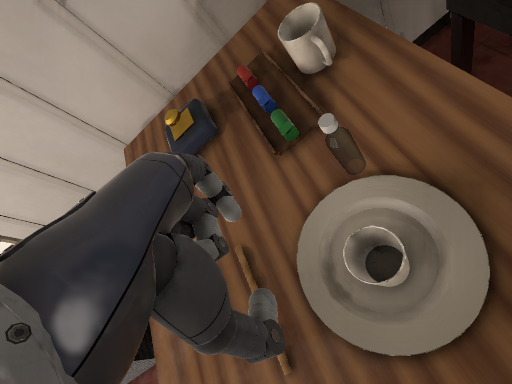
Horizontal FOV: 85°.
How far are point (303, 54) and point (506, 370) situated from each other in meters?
0.55

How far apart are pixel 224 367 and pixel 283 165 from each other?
0.37m

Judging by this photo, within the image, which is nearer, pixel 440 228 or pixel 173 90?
pixel 440 228

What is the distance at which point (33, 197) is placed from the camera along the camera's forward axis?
40.91 inches

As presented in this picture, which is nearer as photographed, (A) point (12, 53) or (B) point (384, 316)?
(B) point (384, 316)

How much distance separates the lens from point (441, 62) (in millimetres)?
448

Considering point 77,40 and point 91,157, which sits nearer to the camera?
point 77,40

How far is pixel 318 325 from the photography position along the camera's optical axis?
0.41 meters

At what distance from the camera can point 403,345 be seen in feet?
1.09

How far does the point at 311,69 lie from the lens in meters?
0.58

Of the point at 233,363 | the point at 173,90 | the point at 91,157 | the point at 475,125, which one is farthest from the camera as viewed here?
the point at 91,157

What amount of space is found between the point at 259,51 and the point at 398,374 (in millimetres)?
724

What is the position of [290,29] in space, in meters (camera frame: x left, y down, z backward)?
(-0.072, -0.337, -0.577)

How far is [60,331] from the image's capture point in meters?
0.06

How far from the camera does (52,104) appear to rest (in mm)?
838

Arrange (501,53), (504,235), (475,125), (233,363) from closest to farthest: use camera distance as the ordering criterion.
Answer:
(504,235)
(475,125)
(233,363)
(501,53)

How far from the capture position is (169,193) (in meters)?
0.11

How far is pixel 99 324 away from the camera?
66mm

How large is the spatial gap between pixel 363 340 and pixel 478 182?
0.833 feet

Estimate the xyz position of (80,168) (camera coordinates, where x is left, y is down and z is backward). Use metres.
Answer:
(0.648, -0.087, -1.027)

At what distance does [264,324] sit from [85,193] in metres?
1.19

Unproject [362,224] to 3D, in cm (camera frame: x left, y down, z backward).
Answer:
(-16.1, 4.9, -42.1)

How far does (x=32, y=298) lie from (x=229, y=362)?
0.48 m
